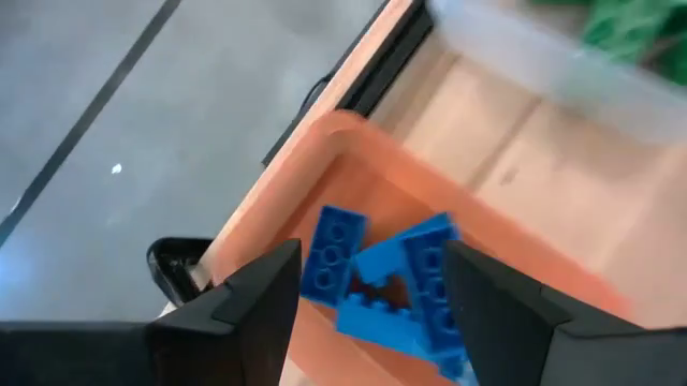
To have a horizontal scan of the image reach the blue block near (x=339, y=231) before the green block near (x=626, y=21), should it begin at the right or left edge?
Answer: Left
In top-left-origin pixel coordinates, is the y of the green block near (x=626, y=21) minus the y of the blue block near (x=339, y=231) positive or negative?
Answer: Negative
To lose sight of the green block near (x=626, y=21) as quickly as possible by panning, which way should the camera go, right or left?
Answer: Left
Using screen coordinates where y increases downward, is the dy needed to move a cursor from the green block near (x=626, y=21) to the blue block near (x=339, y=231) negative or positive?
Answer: Positive
